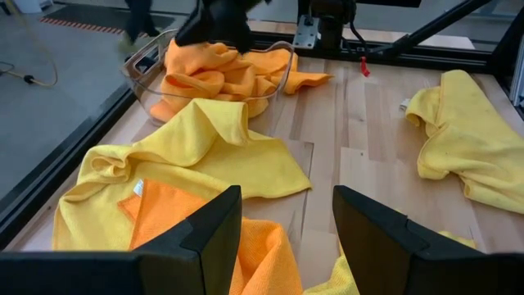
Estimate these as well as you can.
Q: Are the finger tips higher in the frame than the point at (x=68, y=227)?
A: yes
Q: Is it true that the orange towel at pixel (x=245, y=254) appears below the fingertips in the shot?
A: yes
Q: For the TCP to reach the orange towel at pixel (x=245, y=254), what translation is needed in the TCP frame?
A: left: 3.2 centimetres, then down: 15.2 centimetres, then forward: 13.8 centimetres
